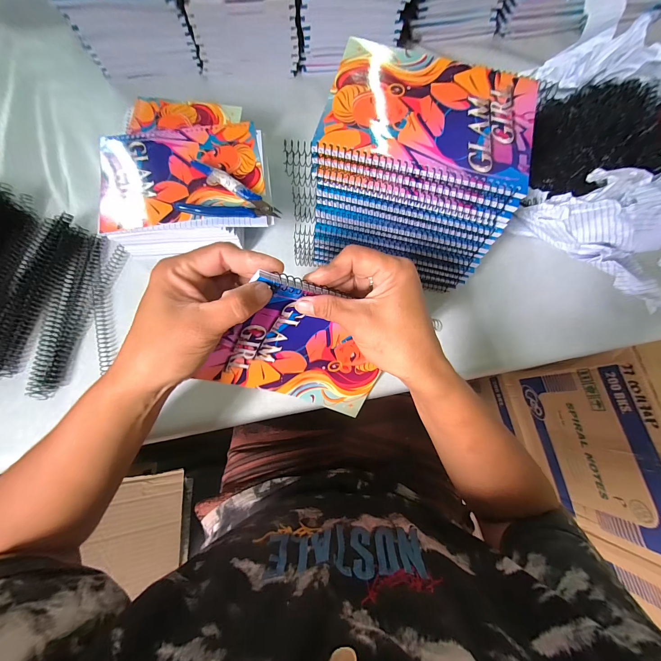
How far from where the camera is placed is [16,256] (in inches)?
14.88

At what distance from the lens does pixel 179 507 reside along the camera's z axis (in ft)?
1.650

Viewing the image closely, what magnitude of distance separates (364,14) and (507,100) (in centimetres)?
33.0

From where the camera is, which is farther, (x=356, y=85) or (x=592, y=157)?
(x=592, y=157)

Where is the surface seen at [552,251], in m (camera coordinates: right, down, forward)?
(0.313, -0.112, 0.412)

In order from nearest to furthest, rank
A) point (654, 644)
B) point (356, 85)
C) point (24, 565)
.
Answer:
1. point (654, 644)
2. point (24, 565)
3. point (356, 85)

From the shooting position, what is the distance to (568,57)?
16.61 inches

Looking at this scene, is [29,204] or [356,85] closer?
[356,85]

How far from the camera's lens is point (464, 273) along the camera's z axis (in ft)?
1.152

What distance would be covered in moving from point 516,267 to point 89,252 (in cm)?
59.2

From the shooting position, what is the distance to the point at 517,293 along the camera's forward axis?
0.409 m

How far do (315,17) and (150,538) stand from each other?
0.860 meters

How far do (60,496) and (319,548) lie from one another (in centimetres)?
19.5

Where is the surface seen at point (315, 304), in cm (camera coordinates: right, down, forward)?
(-1.1, -2.0, 21.7)

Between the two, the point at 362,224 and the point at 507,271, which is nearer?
the point at 362,224

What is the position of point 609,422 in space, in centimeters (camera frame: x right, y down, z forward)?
(45.8, 15.0, 47.7)

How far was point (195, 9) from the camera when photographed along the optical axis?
1.355ft

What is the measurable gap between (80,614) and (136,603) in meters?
0.037

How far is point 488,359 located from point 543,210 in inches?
7.72

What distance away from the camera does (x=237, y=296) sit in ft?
0.589

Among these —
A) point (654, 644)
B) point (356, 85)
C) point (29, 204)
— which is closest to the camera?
point (654, 644)

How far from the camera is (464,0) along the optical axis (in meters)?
0.486

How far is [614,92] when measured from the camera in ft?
1.267
